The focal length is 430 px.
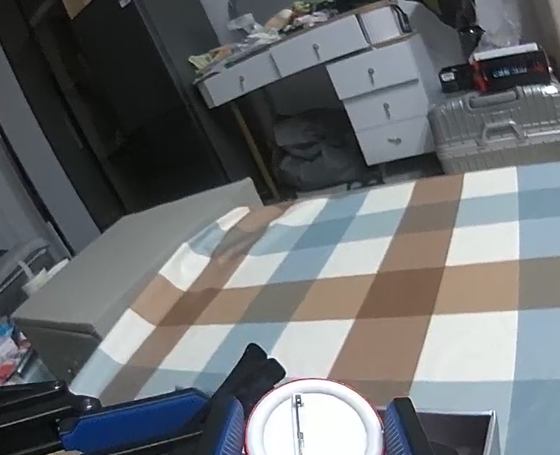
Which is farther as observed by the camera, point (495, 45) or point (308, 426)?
point (495, 45)

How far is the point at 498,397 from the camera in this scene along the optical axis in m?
0.201

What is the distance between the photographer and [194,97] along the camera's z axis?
6.494 ft

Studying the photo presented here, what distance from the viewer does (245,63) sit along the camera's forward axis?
5.747 ft

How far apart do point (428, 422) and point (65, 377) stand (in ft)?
2.367

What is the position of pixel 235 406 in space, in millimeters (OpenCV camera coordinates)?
(-13, 47, 106)

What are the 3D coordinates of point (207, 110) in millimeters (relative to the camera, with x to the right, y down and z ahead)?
(-359, -577, 2023)

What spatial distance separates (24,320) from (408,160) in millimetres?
1516

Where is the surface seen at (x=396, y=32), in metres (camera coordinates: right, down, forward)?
(0.428, -0.775, 1.494)

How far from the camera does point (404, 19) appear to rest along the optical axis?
61.87 inches

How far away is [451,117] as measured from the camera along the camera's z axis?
1279mm

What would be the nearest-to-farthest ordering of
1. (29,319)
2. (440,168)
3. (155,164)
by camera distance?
1. (29,319)
2. (440,168)
3. (155,164)

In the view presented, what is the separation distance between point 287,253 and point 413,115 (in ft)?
4.223

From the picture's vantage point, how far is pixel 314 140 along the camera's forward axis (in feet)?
6.479

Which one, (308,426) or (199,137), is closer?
(308,426)

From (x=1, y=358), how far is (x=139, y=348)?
0.775m

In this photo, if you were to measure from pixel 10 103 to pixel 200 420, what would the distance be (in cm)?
325.3

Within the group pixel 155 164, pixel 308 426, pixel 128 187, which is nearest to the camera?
pixel 308 426

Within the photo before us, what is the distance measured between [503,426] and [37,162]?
325.2 centimetres

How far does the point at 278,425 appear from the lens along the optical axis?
0.375ft

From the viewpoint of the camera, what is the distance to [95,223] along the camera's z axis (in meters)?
2.864

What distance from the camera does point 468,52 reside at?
5.291 feet
